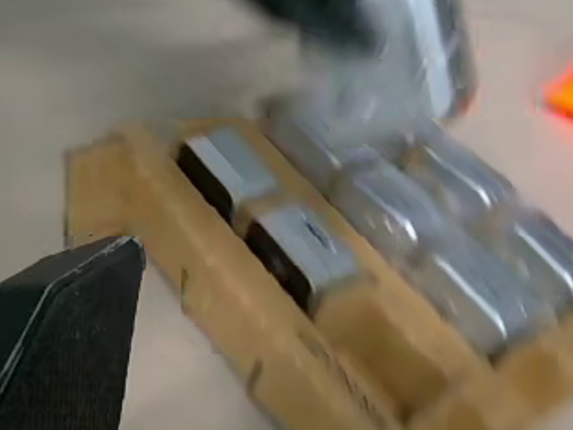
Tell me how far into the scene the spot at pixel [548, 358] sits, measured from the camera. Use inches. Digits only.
10.3
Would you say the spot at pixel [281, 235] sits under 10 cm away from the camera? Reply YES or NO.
NO.
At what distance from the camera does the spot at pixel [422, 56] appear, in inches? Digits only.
8.8
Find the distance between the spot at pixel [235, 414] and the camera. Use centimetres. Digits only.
25.7
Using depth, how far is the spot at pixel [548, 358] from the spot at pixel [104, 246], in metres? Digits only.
0.209
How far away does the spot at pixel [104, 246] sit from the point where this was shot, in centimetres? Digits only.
9.5
